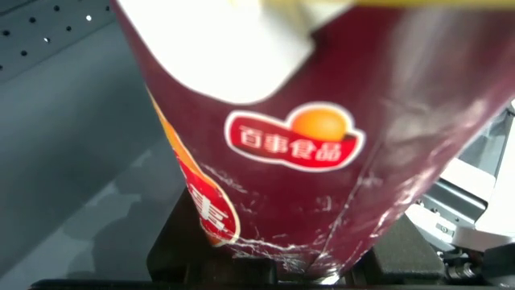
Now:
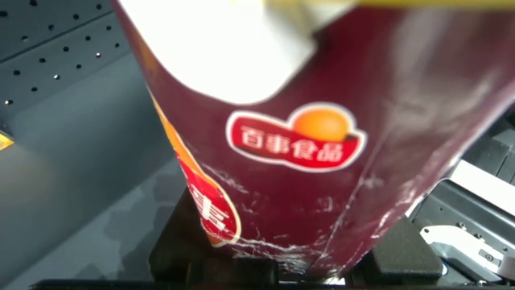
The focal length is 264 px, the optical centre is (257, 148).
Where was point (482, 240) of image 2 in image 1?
[438, 214]
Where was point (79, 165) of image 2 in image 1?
[10, 186]
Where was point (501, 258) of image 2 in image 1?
[454, 228]
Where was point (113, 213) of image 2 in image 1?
[58, 238]
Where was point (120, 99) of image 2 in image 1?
[57, 104]
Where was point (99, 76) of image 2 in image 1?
[28, 77]
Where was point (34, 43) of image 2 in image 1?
out of view
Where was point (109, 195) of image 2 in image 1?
[53, 217]
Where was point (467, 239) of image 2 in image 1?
[426, 215]
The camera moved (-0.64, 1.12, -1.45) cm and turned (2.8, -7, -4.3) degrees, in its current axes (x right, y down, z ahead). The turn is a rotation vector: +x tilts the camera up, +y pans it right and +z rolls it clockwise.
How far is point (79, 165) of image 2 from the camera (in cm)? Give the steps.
In image 1: (10, 186)
Lens distortion: small
With the camera's turn undone = (10, 186) rotated by (-2.8, 7, 4.3) degrees = (61, 179)
Disparity in x = 61 - 79 = -18 px
Pixels from centre = 61 - 257 = -196 px
Depth = (focal length * move right - pixels from centre * move ahead) / disparity = (264 * (-0.64) - (-196) * (-1.45)) / (-18) = (-168.96 - 284.2) / (-18) = -453.16 / (-18) = 25.2 cm
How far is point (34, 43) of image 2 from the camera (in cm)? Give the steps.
In image 1: out of view, so can't triangulate
Depth: about 25.0 cm
